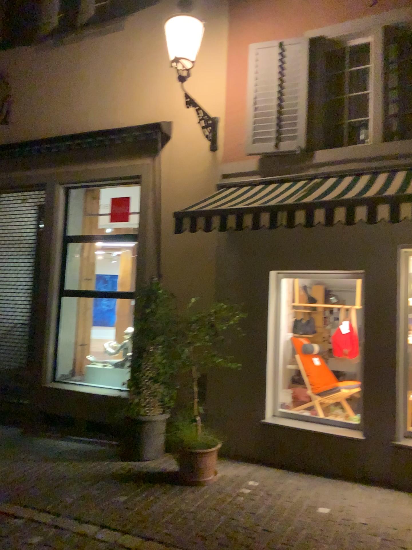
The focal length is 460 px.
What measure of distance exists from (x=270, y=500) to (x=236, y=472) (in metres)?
0.69

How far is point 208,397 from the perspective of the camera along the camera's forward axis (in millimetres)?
4984

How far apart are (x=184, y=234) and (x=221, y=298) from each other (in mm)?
760

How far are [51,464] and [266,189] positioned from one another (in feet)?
12.2

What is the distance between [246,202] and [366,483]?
3077 millimetres

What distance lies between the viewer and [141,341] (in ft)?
15.7

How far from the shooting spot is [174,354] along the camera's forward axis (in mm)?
4504

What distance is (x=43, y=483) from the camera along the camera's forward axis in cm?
447

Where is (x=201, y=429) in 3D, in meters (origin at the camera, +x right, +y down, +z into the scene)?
(-0.04, 1.72, 4.88)

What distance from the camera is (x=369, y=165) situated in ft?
16.0

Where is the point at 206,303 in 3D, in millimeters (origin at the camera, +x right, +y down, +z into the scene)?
(9, 350, 4715)

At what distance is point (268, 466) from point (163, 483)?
1.20 m

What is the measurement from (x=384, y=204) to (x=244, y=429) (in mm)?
2790

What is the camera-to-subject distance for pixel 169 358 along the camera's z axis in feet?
14.8

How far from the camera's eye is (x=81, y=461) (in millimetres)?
4949

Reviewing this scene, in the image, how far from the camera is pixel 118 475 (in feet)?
15.2

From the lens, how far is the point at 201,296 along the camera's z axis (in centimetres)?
473

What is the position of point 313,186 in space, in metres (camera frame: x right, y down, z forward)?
(1.07, -0.81, 4.50)
